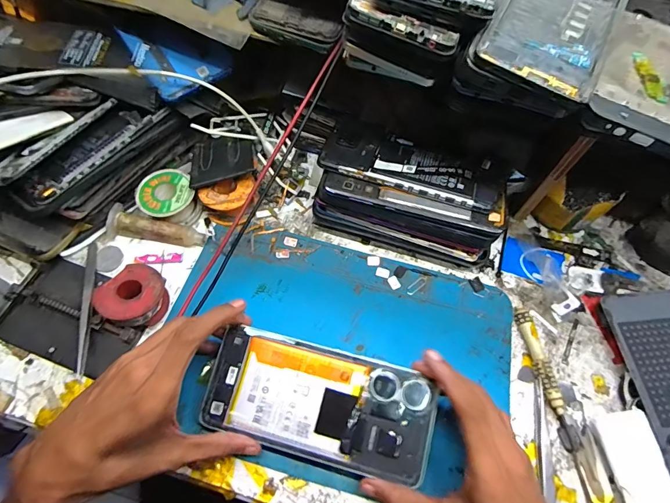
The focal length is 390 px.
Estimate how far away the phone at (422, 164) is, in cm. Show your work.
Edge pixels: (325, 141), (505, 193)
True span across the view ≈ 16.7 cm
Span in pixels = √((505 − 325)² + (193 − 141)²) = 187 px
Depth = focal length × true span / span in pixels = 390 × 16.7 / 187 = 34.8 cm
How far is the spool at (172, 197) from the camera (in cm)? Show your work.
Edge pixels: (135, 203), (200, 203)
True span across the view ≈ 6.3 cm
Span in pixels = 200 − 135 = 65 px
Depth = focal length × true span / span in pixels = 390 × 6.3 / 65 = 37.8 cm
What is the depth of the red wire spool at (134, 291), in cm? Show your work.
Edge pixels: (91, 297), (169, 297)
True span across the view ≈ 6.6 cm
Span in pixels = 169 − 91 = 78 px
Depth = focal length × true span / span in pixels = 390 × 6.6 / 78 = 33.0 cm
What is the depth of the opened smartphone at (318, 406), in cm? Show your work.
Edge pixels: (209, 378), (432, 437)
True span across the view ≈ 17.1 cm
Span in pixels = √((432 − 209)² + (437 − 378)²) = 231 px
Depth = focal length × true span / span in pixels = 390 × 17.1 / 231 = 28.9 cm
